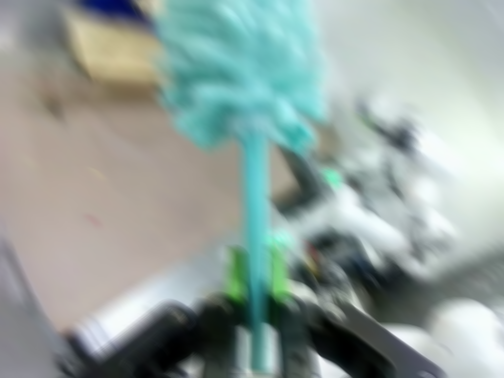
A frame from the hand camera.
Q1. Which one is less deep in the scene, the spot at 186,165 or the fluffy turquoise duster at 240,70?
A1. The fluffy turquoise duster at 240,70, I think.

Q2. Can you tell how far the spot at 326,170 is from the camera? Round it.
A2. 7 feet or so.

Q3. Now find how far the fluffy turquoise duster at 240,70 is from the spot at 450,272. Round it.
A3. About 14 feet.

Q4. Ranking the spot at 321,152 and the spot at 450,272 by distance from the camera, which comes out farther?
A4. The spot at 450,272 is deeper.

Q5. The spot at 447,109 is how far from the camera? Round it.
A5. Depth: 9 feet.

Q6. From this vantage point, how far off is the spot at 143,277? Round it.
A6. 2 feet or so.

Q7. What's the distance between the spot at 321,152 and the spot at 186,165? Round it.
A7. They're about 6 feet apart.

